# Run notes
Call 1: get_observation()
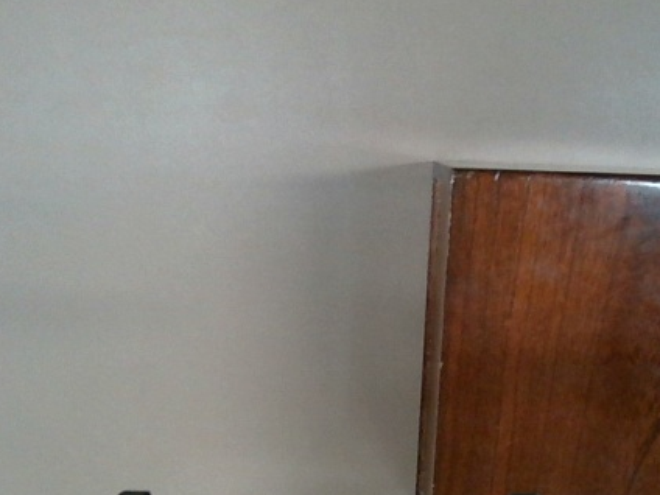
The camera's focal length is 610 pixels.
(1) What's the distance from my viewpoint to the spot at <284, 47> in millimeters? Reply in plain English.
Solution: It's about 540 millimetres away.
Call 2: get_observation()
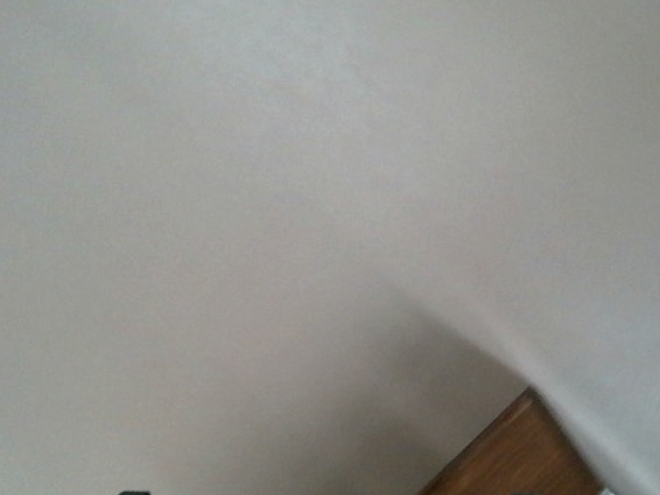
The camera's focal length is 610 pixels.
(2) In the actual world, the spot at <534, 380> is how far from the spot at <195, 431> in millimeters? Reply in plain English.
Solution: Close to 325 millimetres.
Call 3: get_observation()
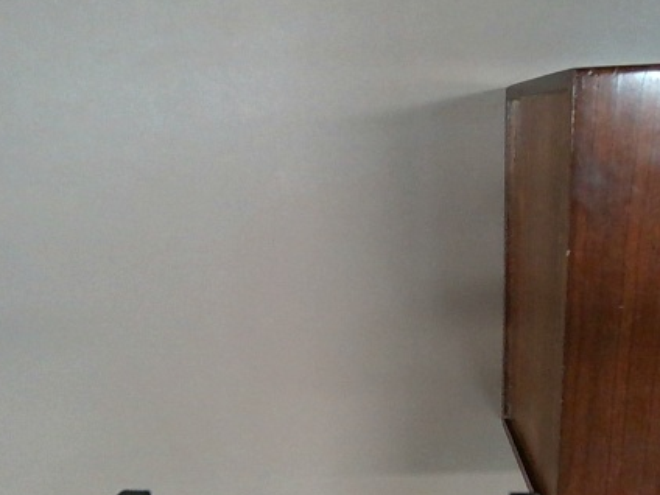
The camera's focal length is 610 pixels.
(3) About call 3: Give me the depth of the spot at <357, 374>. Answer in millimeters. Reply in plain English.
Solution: Roughly 637 millimetres.
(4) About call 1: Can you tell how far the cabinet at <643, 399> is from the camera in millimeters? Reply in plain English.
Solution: It's 337 millimetres away.
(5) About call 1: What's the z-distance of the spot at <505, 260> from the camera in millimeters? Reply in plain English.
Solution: It's about 335 millimetres away.
